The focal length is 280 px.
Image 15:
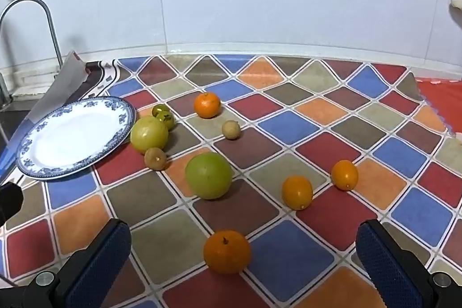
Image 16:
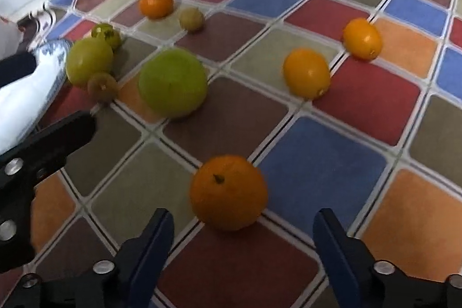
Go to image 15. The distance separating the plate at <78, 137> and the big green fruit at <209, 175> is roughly 0.26 m.
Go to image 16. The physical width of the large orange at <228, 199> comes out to 0.04 m.
